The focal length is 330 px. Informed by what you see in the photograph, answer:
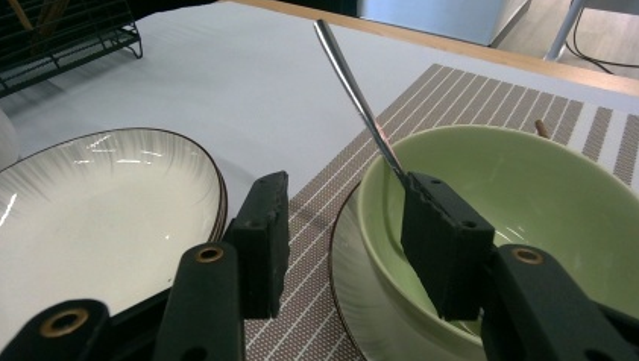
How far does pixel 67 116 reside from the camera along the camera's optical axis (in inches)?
13.82

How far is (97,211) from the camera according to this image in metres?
0.239

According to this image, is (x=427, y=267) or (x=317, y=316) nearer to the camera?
(x=427, y=267)

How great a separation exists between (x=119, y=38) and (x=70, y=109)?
0.476 feet

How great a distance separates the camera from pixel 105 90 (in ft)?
1.258

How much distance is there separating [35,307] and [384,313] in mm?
200

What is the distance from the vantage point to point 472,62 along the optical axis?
37.8 cm

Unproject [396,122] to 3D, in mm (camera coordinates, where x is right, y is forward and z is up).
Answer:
(73, 310, 55)

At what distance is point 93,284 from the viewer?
0.201 meters

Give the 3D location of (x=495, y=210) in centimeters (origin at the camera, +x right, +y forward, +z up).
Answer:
(10.5, 19.6, -1.8)

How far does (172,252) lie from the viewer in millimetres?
212

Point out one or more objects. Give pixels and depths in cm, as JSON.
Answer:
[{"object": "green bowl", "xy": [530, 197], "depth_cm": 18.2}]

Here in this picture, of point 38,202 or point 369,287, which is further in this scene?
point 38,202

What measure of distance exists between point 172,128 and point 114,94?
0.113 meters

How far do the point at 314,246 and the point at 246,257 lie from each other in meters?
0.149

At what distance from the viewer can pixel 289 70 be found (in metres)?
0.391

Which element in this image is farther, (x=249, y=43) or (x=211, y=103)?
(x=249, y=43)

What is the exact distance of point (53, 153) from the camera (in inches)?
9.71
